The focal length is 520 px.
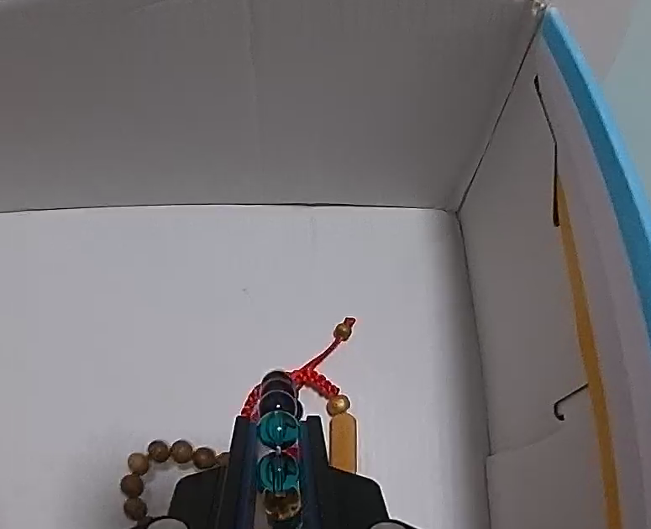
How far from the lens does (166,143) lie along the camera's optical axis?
19.6 cm

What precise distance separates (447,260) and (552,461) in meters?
0.11

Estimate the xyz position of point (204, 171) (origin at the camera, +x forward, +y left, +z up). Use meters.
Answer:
(0.213, 0.051, 0.040)

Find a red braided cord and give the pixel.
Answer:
(318, 368)

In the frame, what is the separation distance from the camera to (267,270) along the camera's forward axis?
8.62 inches

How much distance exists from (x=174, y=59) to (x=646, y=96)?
0.36m

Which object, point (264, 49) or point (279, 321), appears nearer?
point (264, 49)

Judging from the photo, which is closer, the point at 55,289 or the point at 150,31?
the point at 150,31

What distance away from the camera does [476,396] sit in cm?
19.7

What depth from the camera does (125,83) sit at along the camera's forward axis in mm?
167

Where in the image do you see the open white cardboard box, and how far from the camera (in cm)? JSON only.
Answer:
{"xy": [184, 95], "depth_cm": 17.5}

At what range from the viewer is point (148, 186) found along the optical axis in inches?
8.60

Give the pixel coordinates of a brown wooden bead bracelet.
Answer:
(154,470)

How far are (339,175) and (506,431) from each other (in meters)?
0.12

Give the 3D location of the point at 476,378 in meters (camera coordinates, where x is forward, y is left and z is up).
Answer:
(0.201, -0.062, -0.045)

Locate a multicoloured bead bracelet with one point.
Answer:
[277,432]

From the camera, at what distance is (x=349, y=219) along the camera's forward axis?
235mm

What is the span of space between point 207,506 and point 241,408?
110mm

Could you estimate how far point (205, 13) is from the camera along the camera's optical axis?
0.480 ft

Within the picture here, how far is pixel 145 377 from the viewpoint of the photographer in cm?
19.2

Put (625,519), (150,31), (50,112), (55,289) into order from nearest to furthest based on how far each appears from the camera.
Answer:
(625,519) < (150,31) < (50,112) < (55,289)
